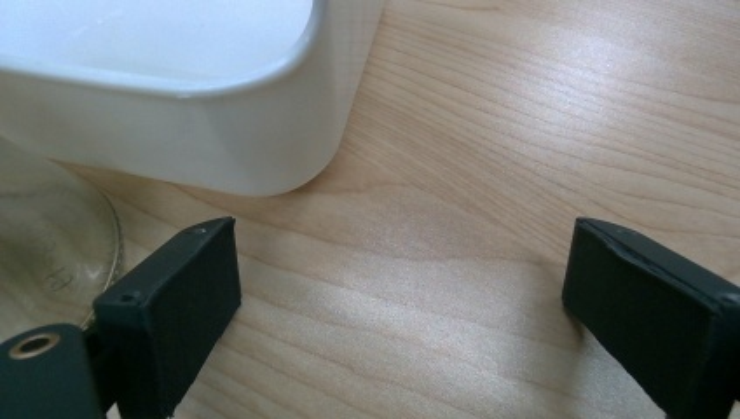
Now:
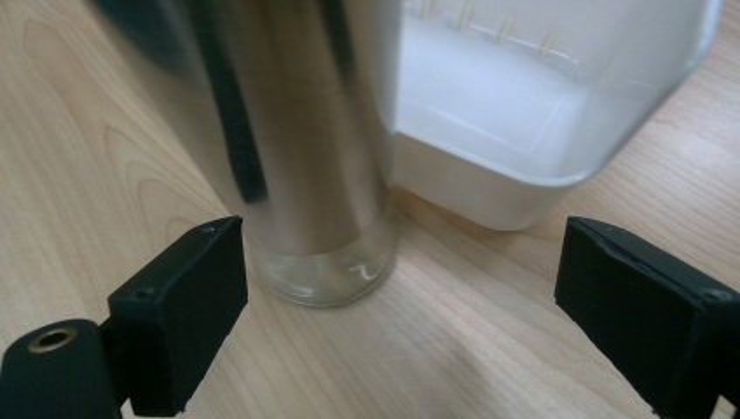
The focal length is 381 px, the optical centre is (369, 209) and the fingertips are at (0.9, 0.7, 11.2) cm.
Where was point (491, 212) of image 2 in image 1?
[228, 167]
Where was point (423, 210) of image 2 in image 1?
[170, 197]
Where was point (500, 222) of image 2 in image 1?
[262, 183]
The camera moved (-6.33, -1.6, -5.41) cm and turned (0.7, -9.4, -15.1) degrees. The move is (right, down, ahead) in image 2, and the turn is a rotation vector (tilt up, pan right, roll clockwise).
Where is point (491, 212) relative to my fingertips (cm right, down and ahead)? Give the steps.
Match in image 1: (228, 167)
Lens distortion: small
Corrected for the turn = (228, 167) rotated by (-0.7, 9.4, 15.1) degrees = (309, 148)
Parallax in x = 309 - 491 = -182 px
Pixels from centre = 309 - 369 = -60 px
Depth = (focal length * move right - pixels from centre * move ahead) / parallax = (381 * (-6.33) - (-60) * (-5.41)) / (-182) = (-2411.73 - 324.6) / (-182) = -2736.33 / (-182) = 15.0 cm
Right of the camera = (x - centre x) * depth / focal length = (491 - 369) * 15.0 / 381 = 4.8 cm
Down from the camera = (y - centre y) * depth / focal length = (212 - 209) * 15.0 / 381 = 0.1 cm
From the fingertips = (right, down, depth) - fingertips = (4.8, 0.1, 15.0) - (0.9, 0.7, 11.2) = (3.9, -0.6, 3.8) cm
Between the fingers? no
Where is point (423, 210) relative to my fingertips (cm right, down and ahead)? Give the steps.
Match in image 1: (170, 197)
Lens distortion: small
Corrected for the turn = (170, 197) rotated by (-0.7, 9.4, 15.1) degrees = (252, 162)
Parallax in x = 252 - 423 = -171 px
Pixels from centre = 252 - 369 = -117 px
Depth = (focal length * move right - pixels from centre * move ahead) / parallax = (381 * (-6.33) - (-117) * (-5.41)) / (-171) = (-2411.73 - 632.97) / (-171) = -3044.7 / (-171) = 17.8 cm
Right of the camera = (x - centre x) * depth / focal length = (423 - 369) * 17.8 / 381 = 2.5 cm
Down from the camera = (y - centre y) * depth / focal length = (210 - 209) * 17.8 / 381 = 0.0 cm
From the fingertips = (right, down, depth) - fingertips = (2.5, 0.0, 17.8) - (0.9, 0.7, 11.2) = (1.6, -0.7, 6.6) cm
Between the fingers? no
